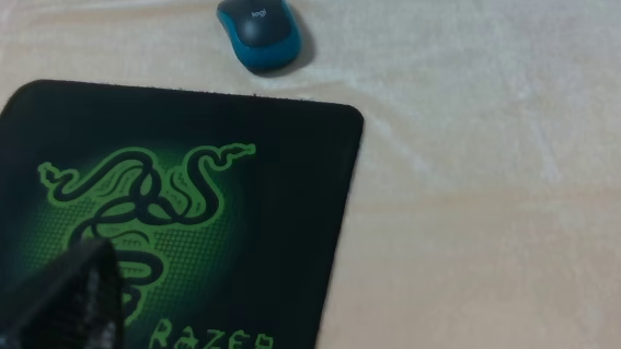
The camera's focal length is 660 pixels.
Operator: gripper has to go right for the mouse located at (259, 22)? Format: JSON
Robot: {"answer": false}
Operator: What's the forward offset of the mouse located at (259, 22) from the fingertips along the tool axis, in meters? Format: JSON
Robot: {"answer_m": 0.399}
